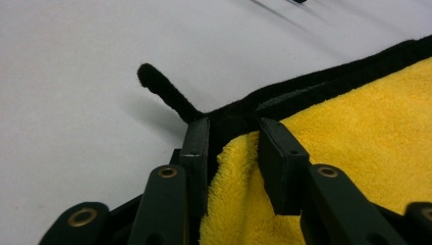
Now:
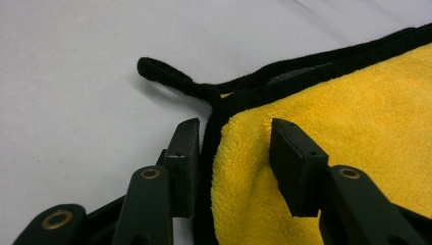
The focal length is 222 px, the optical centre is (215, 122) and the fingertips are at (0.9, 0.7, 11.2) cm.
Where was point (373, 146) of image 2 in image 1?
[374, 172]
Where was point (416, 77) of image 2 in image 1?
[419, 92]
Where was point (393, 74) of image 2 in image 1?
[394, 90]
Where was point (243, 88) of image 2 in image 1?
[230, 117]
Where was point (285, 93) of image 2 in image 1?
[275, 118]
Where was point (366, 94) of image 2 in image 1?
[364, 114]
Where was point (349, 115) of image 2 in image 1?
[348, 139]
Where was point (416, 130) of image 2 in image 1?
[422, 152]
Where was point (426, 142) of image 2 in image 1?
out of view
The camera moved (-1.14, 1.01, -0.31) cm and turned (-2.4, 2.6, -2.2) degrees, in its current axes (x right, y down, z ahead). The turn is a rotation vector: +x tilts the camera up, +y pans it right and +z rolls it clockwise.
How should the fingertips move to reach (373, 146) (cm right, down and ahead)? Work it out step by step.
Same point in image 1: (374, 172)
Lens distortion: small
Without the rotation = (374, 172) rotated by (2.4, -2.6, 2.2) degrees = (356, 167)
Disparity in y = 167 − 146 = 21 px
Pixels from centre = 167 − 122 = 45 px
Depth = (focal length × move down − pixels from centre × move ahead) ÷ disparity = (222 × 1.01 − 45 × (-0.31)) ÷ 21 = (224.22 − (-13.95)) ÷ 21 = 238.17 ÷ 21 = 11.3 cm
Right of the camera = (x − centre x) × depth ÷ focal length = (373 − 215) × 11.3 ÷ 222 = 8.0 cm
Down from the camera = (y − centre y) × depth ÷ focal length = (146 − 122) × 11.3 ÷ 222 = 1.2 cm
From the fingertips = (right, down, depth) − fingertips = (8.0, 1.2, 11.3) − (0.9, 0.7, 11.2) = (7.1, 0.5, 0.1) cm
Between the fingers? no
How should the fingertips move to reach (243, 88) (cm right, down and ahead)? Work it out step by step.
Same point in image 1: (230, 117)
Lens distortion: small
Without the rotation = (230, 117) rotated by (2.4, -2.6, 2.2) degrees = (220, 108)
Disparity in x = 220 − 243 = -23 px
Pixels from centre = 220 − 215 = 5 px
Depth = (focal length × move right − pixels from centre × move ahead) ÷ disparity = (222 × (-1.14) − 5 × (-0.31)) ÷ (-23) = (-253.08 − (-1.55)) ÷ (-23) = -251.53 ÷ (-23) = 10.9 cm
Right of the camera = (x − centre x) × depth ÷ focal length = (243 − 215) × 10.9 ÷ 222 = 1.4 cm
Down from the camera = (y − centre y) × depth ÷ focal length = (88 − 122) × 10.9 ÷ 222 = -1.7 cm
From the fingertips = (right, down, depth) − fingertips = (1.4, -1.7, 10.9) − (0.9, 0.7, 11.2) = (0.5, -2.4, -0.3) cm
Between the fingers? no
